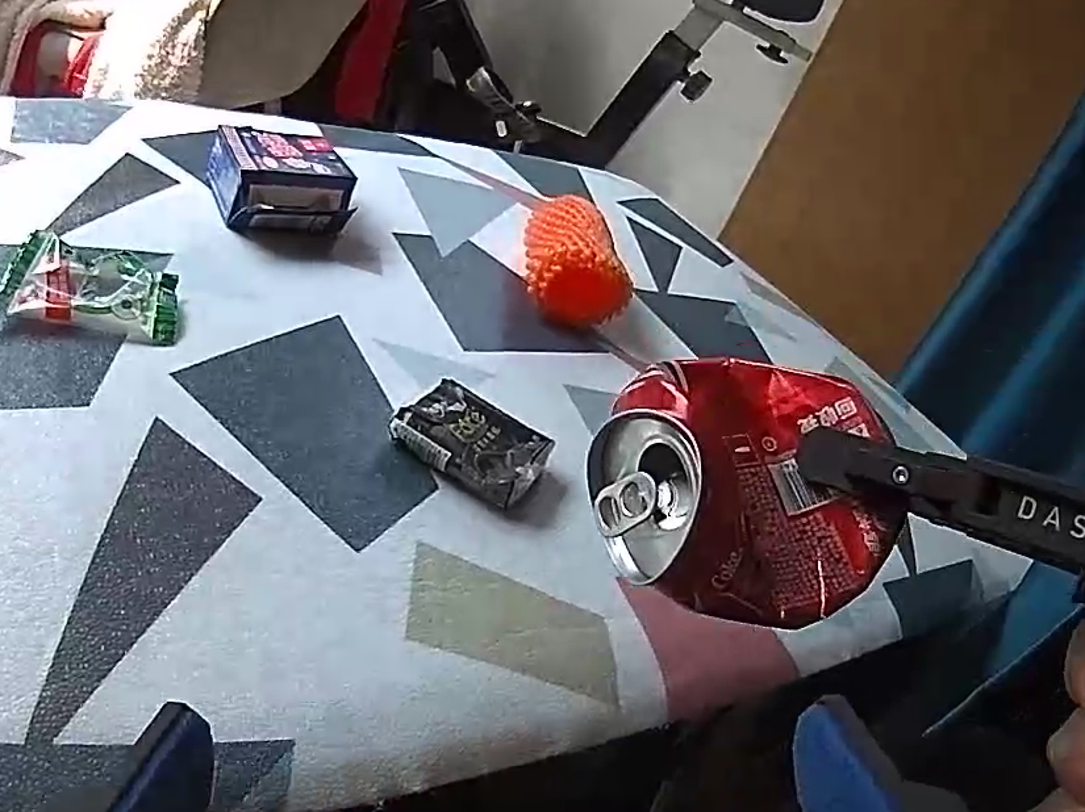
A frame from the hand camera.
**Question:** If the camera's near clipping plane were pushed steadily outward, which of the small crushed pack @ (455, 431) or the exercise bike @ (441, 45) would get clipped first?
**Answer:** the small crushed pack

**Question:** Would turning the camera right swing it toward or away from the blue box @ (288, 181)?
**Answer:** away from

**Question:** Which way should the blue box @ (288, 181) slide to reach the farther side edge of the photo, right or left?
**Answer:** right

**Question:** With fake shallow focus locked on the nearest part of the scene, which of the exercise bike @ (441, 45) or the small crushed pack @ (455, 431) would look softer?
**Answer:** the exercise bike

